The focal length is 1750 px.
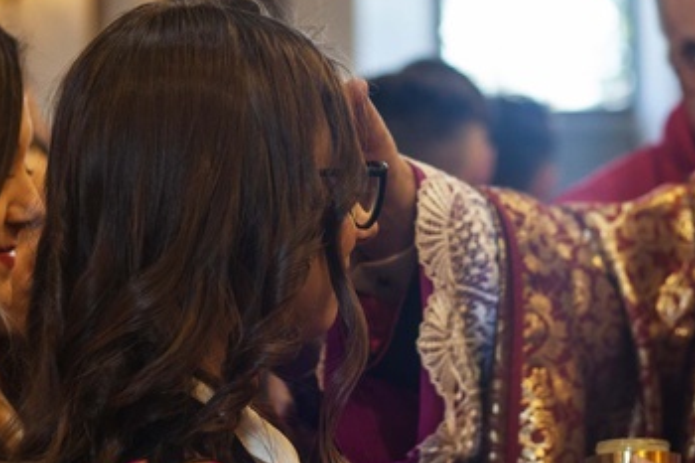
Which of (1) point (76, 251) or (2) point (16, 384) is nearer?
(1) point (76, 251)

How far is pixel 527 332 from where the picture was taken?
99.2 inches

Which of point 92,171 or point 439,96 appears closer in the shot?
point 92,171

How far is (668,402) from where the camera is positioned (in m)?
2.64

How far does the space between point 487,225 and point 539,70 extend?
24.9ft

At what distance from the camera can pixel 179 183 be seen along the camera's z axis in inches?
68.6

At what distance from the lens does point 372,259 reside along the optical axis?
2.53m

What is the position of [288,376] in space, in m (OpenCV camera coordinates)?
(-0.08, 0.19, 2.37)

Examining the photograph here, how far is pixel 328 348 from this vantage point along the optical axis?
240 centimetres

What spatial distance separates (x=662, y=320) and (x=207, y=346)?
103 centimetres

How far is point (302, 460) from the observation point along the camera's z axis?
2.33 meters

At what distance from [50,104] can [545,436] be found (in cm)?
85

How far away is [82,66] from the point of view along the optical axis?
181 cm

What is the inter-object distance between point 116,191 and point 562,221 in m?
1.06

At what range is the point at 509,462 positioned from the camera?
2455 mm

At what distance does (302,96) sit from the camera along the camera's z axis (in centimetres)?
183

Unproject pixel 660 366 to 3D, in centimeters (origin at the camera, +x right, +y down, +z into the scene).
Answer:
(46, 20, 259)

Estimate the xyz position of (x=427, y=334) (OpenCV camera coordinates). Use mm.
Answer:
(112, 144, 2446)

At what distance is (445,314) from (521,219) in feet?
0.76

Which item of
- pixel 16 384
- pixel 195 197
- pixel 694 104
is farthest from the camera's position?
pixel 694 104

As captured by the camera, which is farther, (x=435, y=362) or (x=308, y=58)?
(x=435, y=362)

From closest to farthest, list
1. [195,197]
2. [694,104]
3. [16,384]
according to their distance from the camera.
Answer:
1. [195,197]
2. [16,384]
3. [694,104]

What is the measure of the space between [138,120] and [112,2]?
836cm
